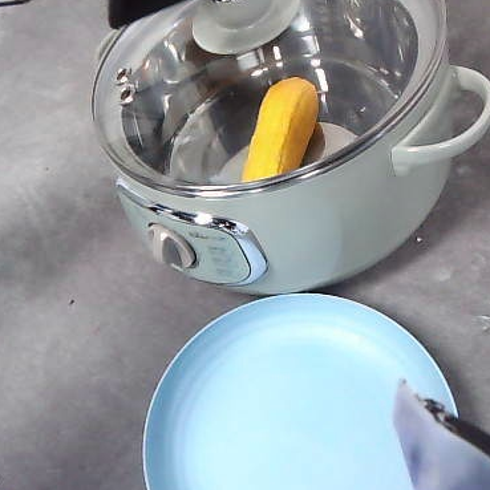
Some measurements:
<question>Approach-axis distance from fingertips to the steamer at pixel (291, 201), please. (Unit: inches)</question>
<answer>Still 9.0 in.</answer>
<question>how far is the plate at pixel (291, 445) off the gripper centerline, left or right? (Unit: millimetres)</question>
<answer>Around 63 mm right.</answer>
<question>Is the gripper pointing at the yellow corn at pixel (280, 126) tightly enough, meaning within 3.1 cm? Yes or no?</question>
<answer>No</answer>
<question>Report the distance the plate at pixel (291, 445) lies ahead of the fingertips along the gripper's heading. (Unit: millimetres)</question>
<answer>Approximately 211 mm.</answer>
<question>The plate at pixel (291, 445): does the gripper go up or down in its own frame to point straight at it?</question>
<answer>For pointing at the plate at pixel (291, 445), the required vertical shift in the gripper frame is down.</answer>
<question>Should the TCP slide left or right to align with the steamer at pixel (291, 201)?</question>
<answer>right</answer>
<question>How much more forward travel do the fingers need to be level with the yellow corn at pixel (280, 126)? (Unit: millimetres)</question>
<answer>The yellow corn at pixel (280, 126) is 324 mm ahead.</answer>
